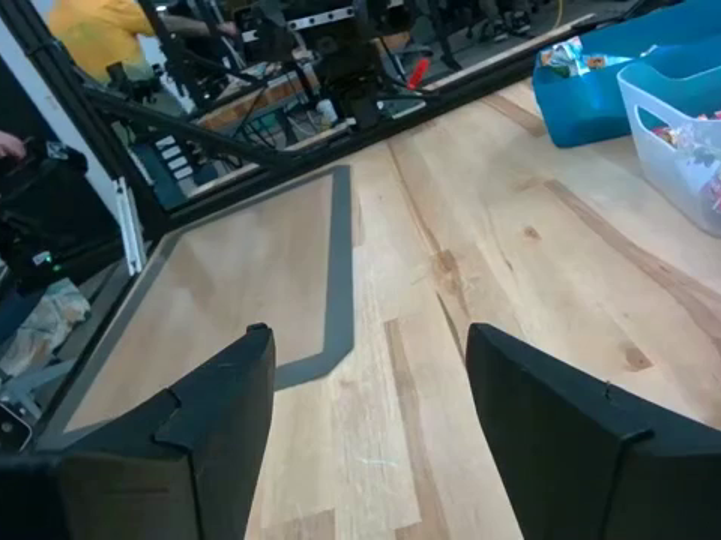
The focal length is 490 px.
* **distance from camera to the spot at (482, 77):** 707mm.
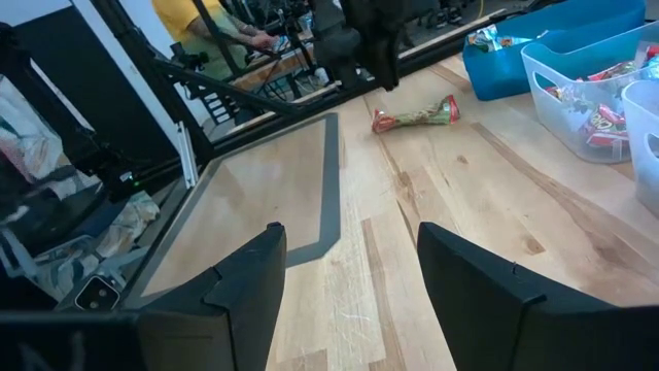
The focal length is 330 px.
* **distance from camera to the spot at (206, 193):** 619mm.
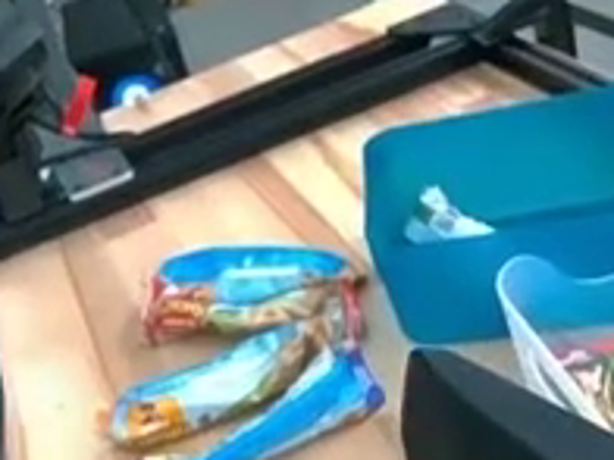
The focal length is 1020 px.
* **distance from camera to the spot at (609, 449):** 87mm.
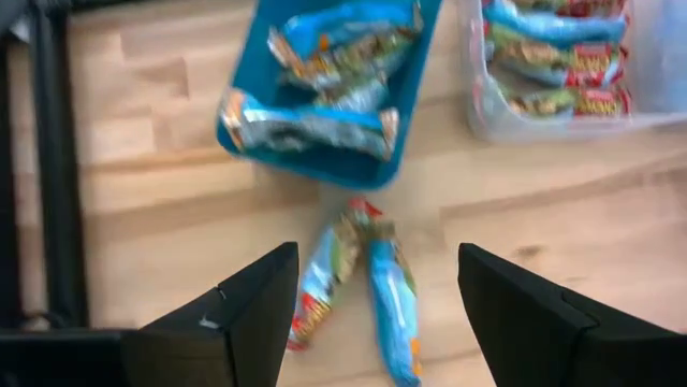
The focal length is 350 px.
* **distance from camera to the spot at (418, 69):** 266mm.
